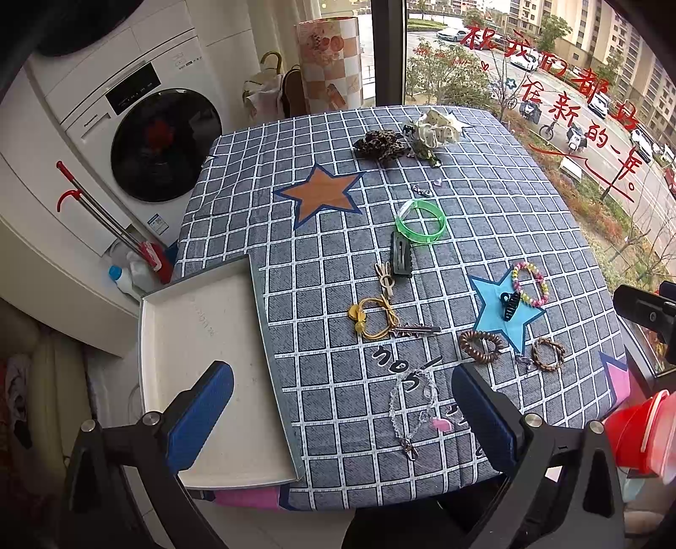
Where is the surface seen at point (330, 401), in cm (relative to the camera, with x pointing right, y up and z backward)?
(-1.2, -13.3, -28.7)

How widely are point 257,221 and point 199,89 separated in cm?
83.8

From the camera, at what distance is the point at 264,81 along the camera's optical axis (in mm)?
799

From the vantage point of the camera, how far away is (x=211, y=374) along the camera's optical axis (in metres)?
0.096

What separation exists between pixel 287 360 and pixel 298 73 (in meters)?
0.844

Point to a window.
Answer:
(571, 105)

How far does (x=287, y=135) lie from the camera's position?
52.8 cm

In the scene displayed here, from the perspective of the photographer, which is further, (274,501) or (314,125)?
(314,125)

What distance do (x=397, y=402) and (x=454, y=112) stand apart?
0.700 meters

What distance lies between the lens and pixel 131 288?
89.1 centimetres

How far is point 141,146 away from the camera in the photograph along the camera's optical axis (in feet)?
2.208

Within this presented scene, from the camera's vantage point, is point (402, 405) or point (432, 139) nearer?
point (402, 405)

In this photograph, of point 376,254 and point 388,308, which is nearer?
point 388,308

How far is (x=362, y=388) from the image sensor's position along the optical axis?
291 mm

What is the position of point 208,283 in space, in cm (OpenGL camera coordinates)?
(-20.2, 0.7, -36.3)

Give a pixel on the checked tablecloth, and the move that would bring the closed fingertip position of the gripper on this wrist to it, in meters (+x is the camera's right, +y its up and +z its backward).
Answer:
[507, 219], offset (0.289, 0.154, -0.243)

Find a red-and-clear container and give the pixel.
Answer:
(638,435)

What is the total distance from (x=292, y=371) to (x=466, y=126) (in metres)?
0.659

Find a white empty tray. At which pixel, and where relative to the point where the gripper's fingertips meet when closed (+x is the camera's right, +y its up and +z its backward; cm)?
(203,338), offset (-19.5, -3.6, -19.9)

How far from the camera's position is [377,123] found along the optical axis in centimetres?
51.6

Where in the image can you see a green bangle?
[421,221]

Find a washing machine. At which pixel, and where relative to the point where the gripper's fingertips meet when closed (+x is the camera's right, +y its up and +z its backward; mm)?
(144, 126), offset (-740, 645, -495)

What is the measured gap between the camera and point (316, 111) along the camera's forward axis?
70.9 cm
